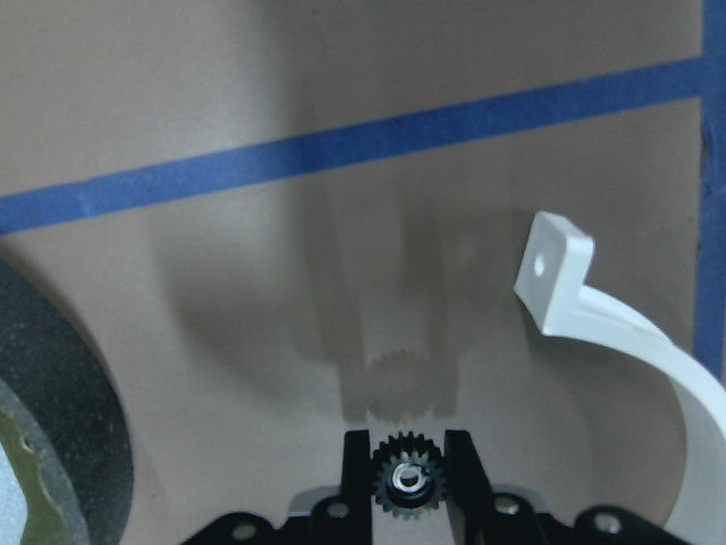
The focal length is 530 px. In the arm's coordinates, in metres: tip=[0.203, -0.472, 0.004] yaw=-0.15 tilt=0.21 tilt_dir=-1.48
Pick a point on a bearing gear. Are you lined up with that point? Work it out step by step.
Bearing gear: pixel (410, 481)
Spot straight below the gripper: (406, 463)
Offset right in the image ≈ -0.001 m
Offset up in the image ≈ 0.004 m
Image right, in the arm's axes = (cos(yaw), sin(yaw)) = (cos(-0.15), sin(-0.15)) = (0.989, -0.149)
Image up, in the arm's axes = (-sin(yaw), cos(yaw)) = (0.149, 0.989)
Move = offset right × image right + offset up × image up = -0.001 × (0.989, -0.149) + 0.004 × (0.149, 0.989) = (0.000, 0.004) m
Target = tip + move = (0.203, -0.472) + (0.000, 0.004) = (0.203, -0.468) m
Length of the move = √(0.000² + 0.004²) = 0.004 m
Lined up (within 0.02 m)? 0.004 < 0.02, so yes
